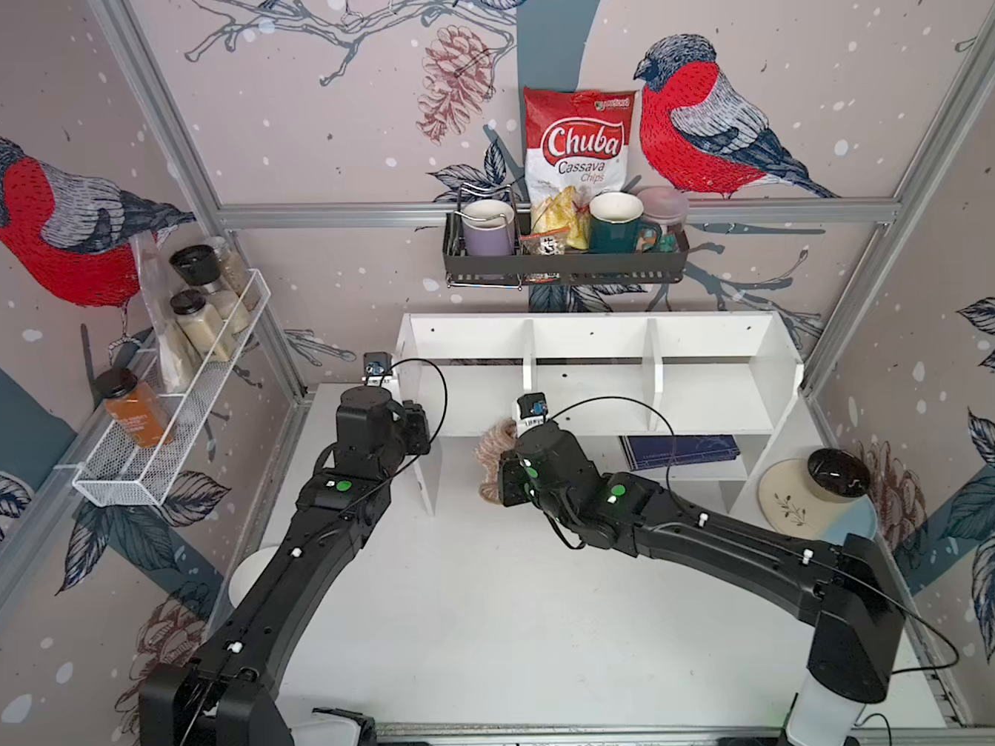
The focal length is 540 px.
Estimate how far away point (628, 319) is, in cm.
82.9
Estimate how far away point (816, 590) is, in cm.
45.8
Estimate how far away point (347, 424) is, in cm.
58.8
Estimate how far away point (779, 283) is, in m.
1.124
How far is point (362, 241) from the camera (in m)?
1.029
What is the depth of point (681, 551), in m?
0.539
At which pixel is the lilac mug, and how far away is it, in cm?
(488, 224), 81.6 cm
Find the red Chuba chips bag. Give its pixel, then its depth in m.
(583, 144), 0.802 m
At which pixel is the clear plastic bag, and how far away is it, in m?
(174, 372), 0.714 m
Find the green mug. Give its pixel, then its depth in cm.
(616, 224), 81.7 cm
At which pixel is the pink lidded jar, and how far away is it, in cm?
(666, 208), 85.7 cm
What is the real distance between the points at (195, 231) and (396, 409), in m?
0.619
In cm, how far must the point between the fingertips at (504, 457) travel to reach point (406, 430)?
16.1
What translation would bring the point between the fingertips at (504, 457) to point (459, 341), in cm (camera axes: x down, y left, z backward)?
-18.3, 7.5, -5.8
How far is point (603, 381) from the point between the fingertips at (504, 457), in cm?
21.9
